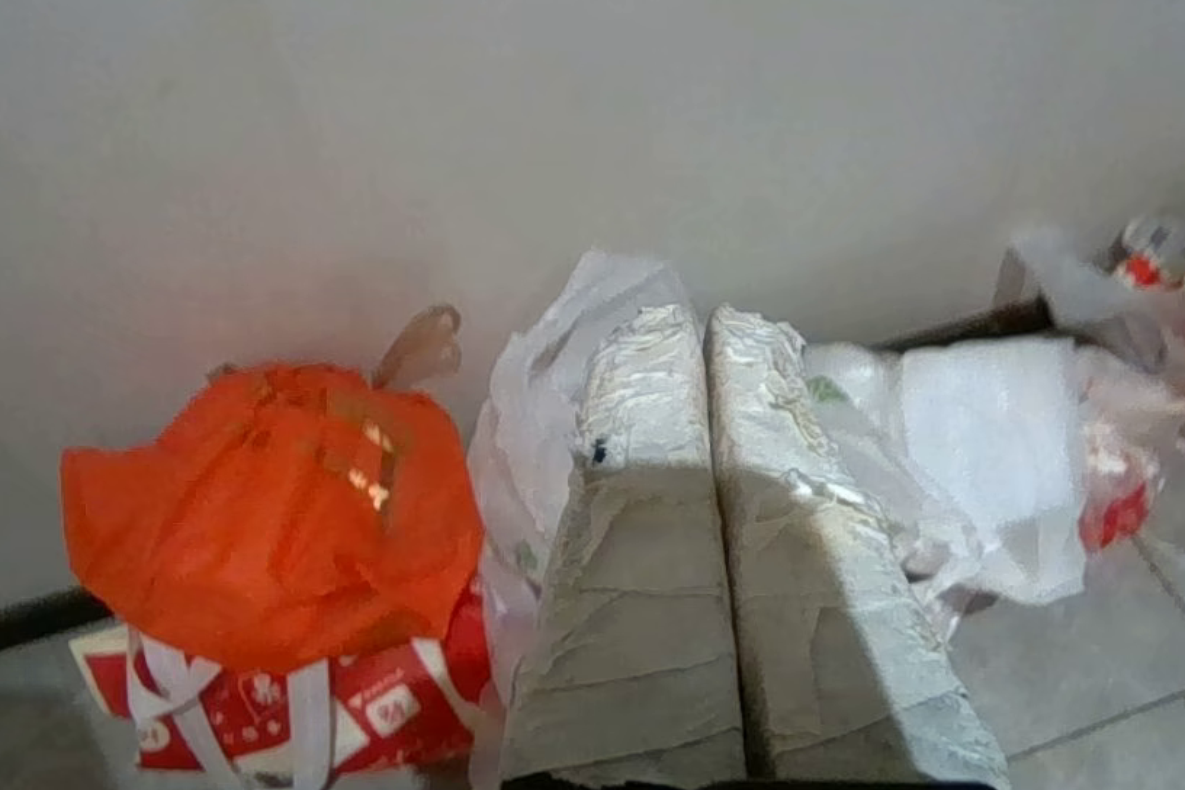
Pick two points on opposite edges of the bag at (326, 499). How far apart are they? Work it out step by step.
True size ≈ 23.1 cm
Endpoints: (72, 562), (464, 465)
Size in the image = √((464 - 72)² + (562 - 465)²) = 404 px
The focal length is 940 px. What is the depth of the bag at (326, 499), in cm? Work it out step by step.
Distance from the camera = focal length × true size / size in the image = 940 × 23.1 / 404 = 53.7 cm
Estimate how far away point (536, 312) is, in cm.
71.8
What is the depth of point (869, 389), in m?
0.74
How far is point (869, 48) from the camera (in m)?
0.63
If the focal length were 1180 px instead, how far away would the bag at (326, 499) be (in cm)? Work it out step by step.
Distance from the camera = focal length × true size / size in the image = 1180 × 23.1 / 404 = 67.5 cm
